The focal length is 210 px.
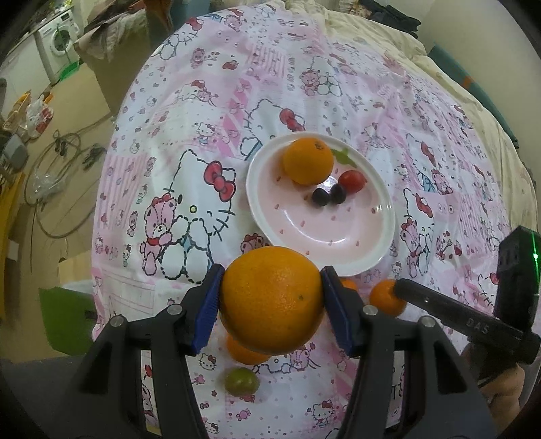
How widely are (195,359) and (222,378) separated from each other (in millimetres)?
33

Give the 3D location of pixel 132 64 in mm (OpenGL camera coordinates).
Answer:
(-441, 482, -412)

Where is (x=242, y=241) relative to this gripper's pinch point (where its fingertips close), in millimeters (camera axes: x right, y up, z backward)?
(-30, 8, -84)

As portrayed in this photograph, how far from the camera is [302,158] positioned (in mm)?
230

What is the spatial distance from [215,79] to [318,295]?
33.8cm

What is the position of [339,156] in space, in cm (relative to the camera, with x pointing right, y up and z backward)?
(10.1, 8.9, -28.8)

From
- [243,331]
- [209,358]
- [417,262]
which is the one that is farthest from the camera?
[417,262]

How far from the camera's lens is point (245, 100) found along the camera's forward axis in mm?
284

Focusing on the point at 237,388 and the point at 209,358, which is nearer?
the point at 237,388

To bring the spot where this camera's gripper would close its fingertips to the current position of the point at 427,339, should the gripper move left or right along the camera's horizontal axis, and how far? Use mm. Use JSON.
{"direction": "right", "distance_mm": 58}

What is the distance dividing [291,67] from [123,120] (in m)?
0.34

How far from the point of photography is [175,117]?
23.7cm

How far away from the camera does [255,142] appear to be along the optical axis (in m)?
0.26

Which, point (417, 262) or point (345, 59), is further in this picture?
point (345, 59)

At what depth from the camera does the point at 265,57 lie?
333 mm

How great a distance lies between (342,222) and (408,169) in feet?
0.60

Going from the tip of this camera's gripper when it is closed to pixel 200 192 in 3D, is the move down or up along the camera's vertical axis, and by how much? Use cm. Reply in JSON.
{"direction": "up", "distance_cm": 6.0}

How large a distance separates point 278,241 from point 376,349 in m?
0.16

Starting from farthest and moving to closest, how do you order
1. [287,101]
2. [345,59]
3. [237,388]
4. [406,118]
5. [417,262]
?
1. [345,59]
2. [406,118]
3. [287,101]
4. [417,262]
5. [237,388]

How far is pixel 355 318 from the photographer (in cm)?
7.3

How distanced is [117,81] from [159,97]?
51.0cm

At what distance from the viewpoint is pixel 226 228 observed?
215 mm

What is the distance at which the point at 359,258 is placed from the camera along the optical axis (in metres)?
0.23

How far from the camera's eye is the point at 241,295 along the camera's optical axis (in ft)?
0.31

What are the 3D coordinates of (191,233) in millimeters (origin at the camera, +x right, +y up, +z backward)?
(-76, -16, -190)

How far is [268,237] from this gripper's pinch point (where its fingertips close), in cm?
7.1

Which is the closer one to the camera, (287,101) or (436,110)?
(287,101)
